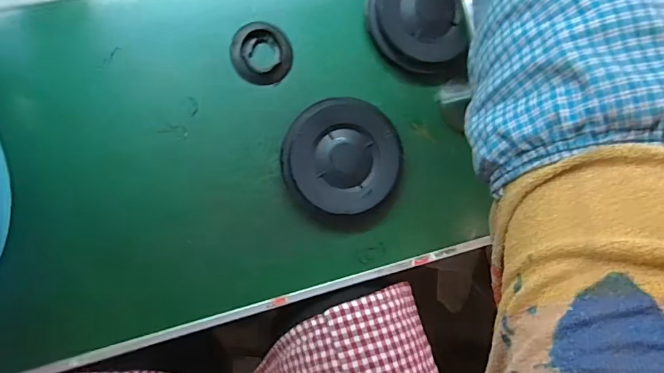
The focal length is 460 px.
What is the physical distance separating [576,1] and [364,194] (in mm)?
266

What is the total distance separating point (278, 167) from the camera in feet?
1.488

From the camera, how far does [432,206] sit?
1.625ft

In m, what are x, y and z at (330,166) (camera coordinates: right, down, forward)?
(-0.002, -0.020, 0.450)

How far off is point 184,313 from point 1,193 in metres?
0.194

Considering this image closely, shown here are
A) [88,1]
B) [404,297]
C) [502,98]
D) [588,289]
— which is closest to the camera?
[588,289]

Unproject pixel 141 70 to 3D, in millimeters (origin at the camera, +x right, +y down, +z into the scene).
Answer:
(-184, -112, 440)

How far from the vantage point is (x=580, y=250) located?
7.73 inches

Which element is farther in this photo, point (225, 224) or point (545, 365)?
point (225, 224)

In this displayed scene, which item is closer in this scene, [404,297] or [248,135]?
[248,135]

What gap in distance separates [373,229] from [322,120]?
126 millimetres

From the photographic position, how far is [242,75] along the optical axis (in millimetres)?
452

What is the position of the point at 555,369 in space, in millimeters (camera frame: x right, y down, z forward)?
(94, 77, 192)

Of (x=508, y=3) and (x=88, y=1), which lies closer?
(x=508, y=3)

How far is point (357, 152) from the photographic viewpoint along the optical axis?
454mm

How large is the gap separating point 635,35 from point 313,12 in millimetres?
316

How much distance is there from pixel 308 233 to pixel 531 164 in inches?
10.29

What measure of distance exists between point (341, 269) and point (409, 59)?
0.745ft

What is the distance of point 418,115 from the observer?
1.594 ft

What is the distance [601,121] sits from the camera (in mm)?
212

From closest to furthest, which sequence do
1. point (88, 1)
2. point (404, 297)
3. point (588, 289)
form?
point (588, 289) → point (88, 1) → point (404, 297)

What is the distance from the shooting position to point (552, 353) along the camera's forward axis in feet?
0.644

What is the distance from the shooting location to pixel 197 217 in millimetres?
454
